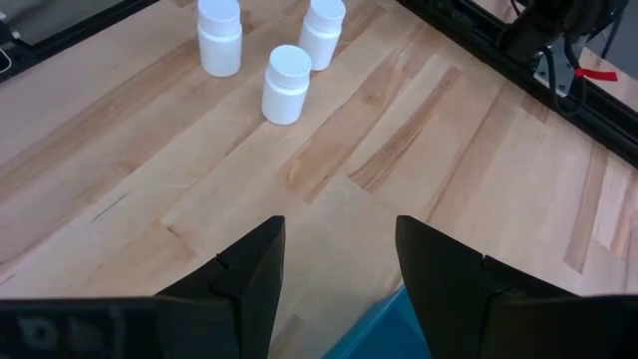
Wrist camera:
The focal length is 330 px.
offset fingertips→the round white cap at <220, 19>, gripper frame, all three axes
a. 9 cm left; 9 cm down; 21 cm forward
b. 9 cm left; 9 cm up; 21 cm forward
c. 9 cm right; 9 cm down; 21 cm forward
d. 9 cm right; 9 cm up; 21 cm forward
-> b
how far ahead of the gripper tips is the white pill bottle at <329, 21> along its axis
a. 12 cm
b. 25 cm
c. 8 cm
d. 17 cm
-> b
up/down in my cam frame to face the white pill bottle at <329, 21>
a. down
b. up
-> b
